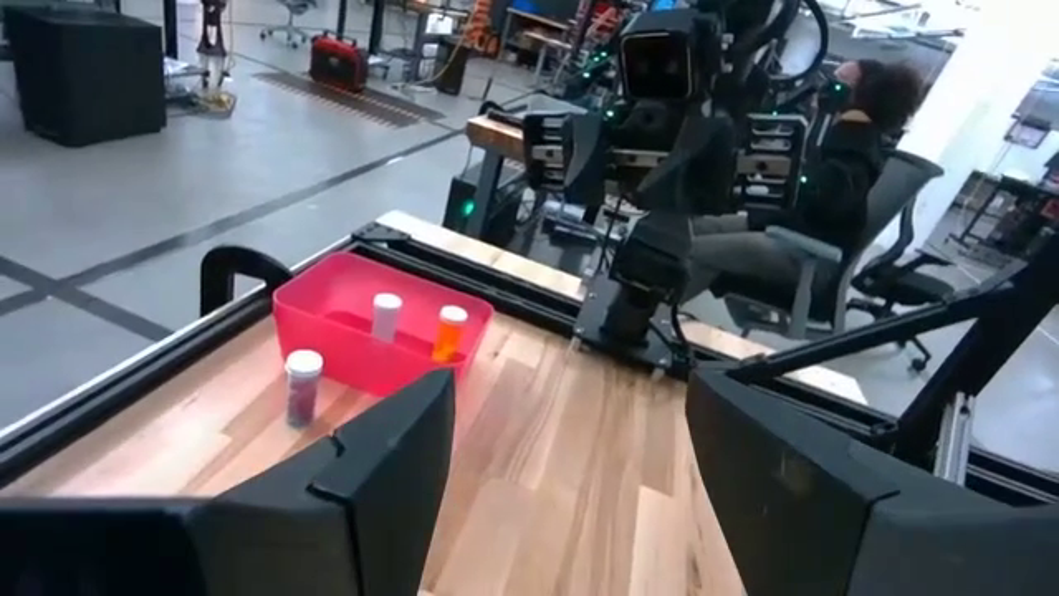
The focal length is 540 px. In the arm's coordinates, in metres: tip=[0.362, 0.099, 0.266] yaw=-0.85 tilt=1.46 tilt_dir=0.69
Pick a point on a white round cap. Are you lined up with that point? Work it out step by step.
White round cap: at (454, 315)
Going straight down, the gripper lands: below the image
Gap right in the image ≈ -0.041 m
Gap up in the image ≈ 0.385 m
Image right, in the arm's axes = (cos(yaw), sin(yaw)) = (cos(-0.85), sin(-0.85)) = (0.660, -0.751)
Image up, in the arm's axes = (-sin(yaw), cos(yaw)) = (0.751, 0.660)
Move = gap right · image right + gap up · image up = -0.041 · (0.660, -0.751) + 0.385 · (0.751, 0.660) = (0.262, 0.285) m
Goal = tip + move = (0.362, 0.099) + (0.262, 0.285) = (0.624, 0.384) m
Length of the move = √(0.262² + 0.285²) = 0.387 m
Lined up (within 0.02 m)? 0.387 ≥ 0.02, so no
